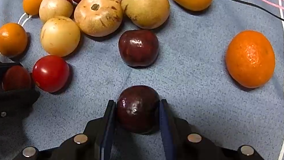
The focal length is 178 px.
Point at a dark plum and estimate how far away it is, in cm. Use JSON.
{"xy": [137, 112], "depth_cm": 10.8}
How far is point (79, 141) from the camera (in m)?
0.076
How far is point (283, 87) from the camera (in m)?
0.120
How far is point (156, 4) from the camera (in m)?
0.138
